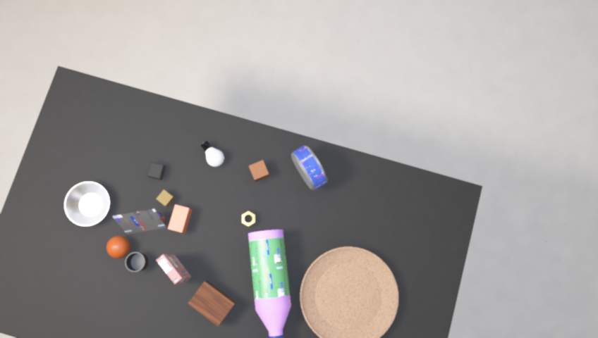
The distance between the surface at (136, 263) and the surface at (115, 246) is 6 cm.
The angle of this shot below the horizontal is 80 degrees.
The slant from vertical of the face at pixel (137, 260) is 90 degrees.
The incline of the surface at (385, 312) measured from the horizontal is 25 degrees.
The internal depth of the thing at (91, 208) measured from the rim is 2 cm.
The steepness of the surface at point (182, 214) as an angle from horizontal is 1 degree.
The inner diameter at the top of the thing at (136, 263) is 3 cm.
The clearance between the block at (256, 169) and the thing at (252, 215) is 6 cm.
